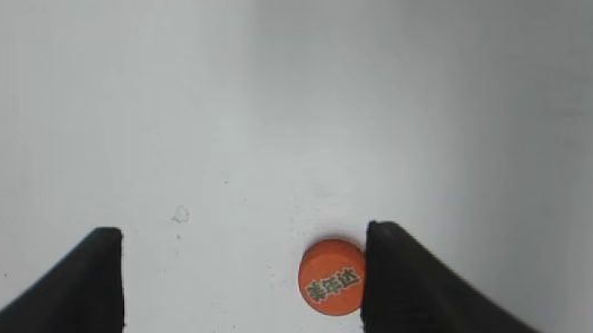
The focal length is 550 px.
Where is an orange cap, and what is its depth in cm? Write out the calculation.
Pixel: (331, 278)
Edges: (332, 239), (332, 314)
Span in pixels = 314 − 239 = 75 px
Physical span ≈ 3.1 cm
Depth = focal length × physical span ÷ span in pixels = 550 × 3.1 ÷ 75 = 22.7 cm
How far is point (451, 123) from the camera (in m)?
0.212
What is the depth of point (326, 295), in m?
0.229
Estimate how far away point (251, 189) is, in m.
0.238
